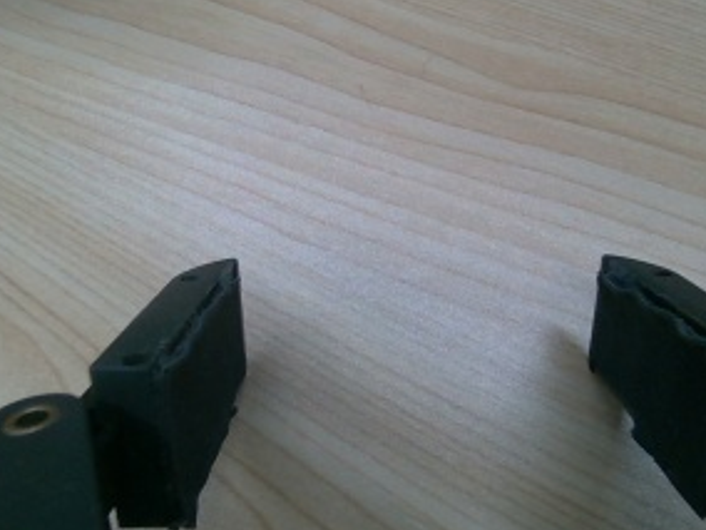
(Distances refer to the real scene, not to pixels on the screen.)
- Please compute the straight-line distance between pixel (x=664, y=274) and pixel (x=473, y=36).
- ~3.8 inches.
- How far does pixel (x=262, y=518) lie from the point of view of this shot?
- ~3.6 inches.
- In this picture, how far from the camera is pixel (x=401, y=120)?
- ~5.3 inches.
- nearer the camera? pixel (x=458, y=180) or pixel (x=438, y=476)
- Pixel (x=438, y=476).
